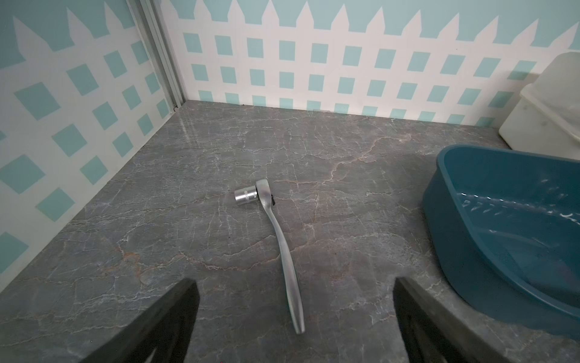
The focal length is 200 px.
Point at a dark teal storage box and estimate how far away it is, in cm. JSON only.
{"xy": [502, 198], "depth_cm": 25.9}
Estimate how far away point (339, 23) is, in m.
0.35
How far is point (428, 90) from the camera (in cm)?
40.1
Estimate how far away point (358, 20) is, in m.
0.34
